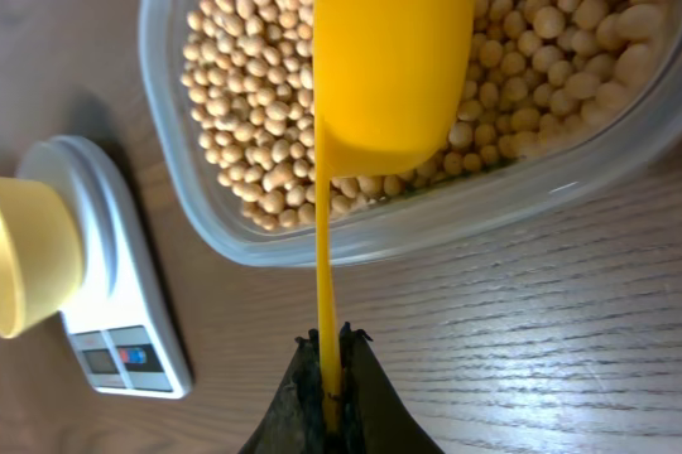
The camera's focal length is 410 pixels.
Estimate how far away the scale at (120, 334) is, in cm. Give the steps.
Physical size ≈ 21.2 cm
Edges: (56, 138), (142, 395)
Apparent size = √((142 − 56)² + (395 − 138)²) = 271 px
Distance = focal length × physical size / apparent size = 410 × 21.2 / 271 = 32.1 cm
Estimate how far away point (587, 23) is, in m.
0.097
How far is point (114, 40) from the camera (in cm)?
29.3
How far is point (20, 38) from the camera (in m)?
0.384
